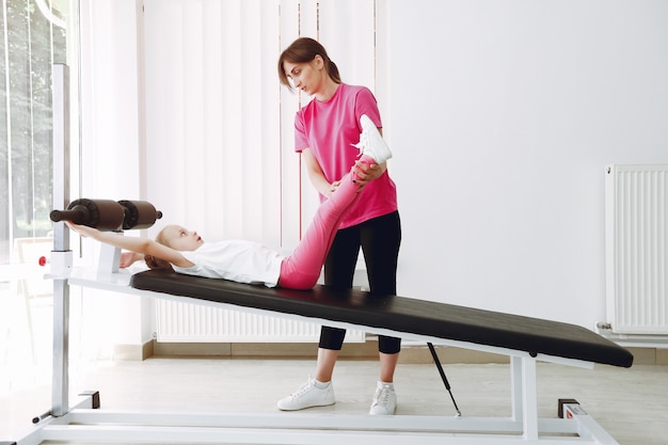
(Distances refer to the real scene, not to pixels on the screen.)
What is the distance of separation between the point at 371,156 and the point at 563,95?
5.23 ft

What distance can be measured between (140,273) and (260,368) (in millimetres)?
1245

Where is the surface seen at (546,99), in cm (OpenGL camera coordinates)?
(106, 61, -283)

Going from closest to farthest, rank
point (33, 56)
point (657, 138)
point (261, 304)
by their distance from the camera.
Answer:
point (261, 304) → point (33, 56) → point (657, 138)

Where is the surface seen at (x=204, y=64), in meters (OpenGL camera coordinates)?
(-0.68, 0.83, -2.99)

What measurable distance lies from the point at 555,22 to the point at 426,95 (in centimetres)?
72

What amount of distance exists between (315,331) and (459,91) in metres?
1.41

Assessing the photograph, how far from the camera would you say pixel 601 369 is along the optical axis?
274 cm

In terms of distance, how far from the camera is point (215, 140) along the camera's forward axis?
2.99 meters

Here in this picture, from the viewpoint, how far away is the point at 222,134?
9.78ft

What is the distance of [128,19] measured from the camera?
2914 mm

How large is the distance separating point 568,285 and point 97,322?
239cm

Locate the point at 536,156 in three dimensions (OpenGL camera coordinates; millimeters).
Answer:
(1007, 330, -2838)

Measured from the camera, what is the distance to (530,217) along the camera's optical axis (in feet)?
9.32

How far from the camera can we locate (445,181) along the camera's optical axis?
112 inches

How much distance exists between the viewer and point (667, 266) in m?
2.69

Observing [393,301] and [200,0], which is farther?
[200,0]

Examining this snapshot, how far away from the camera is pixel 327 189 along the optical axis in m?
2.09

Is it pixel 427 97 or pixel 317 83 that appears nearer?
pixel 317 83

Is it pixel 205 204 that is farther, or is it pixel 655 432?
pixel 205 204

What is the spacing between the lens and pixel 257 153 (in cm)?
298

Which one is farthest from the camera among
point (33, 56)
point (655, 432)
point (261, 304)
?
point (33, 56)

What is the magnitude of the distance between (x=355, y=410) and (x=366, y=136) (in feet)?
3.63
